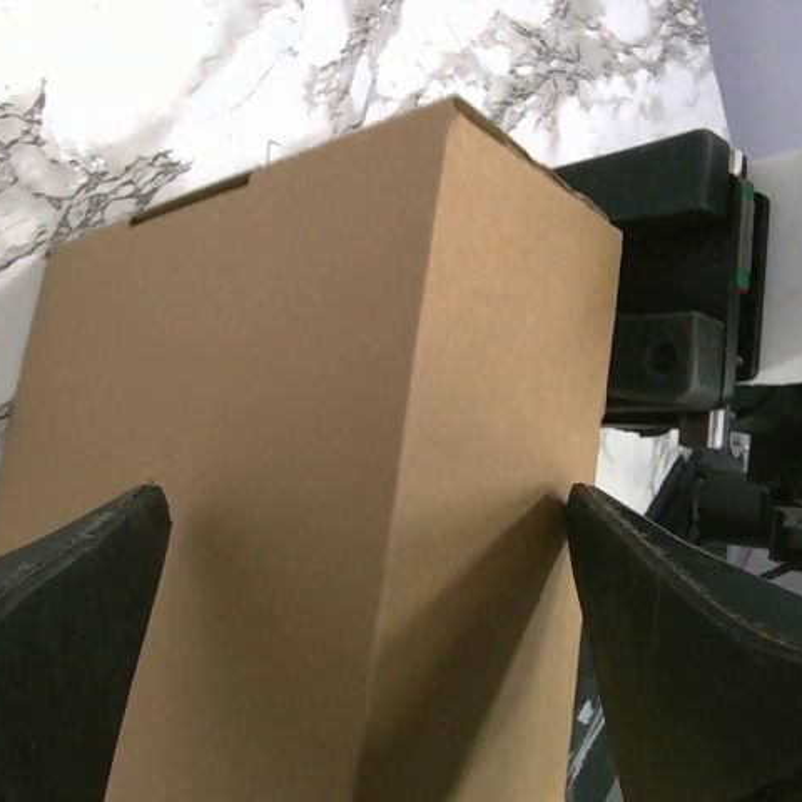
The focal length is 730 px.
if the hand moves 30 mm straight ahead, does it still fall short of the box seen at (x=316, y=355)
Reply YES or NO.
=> NO
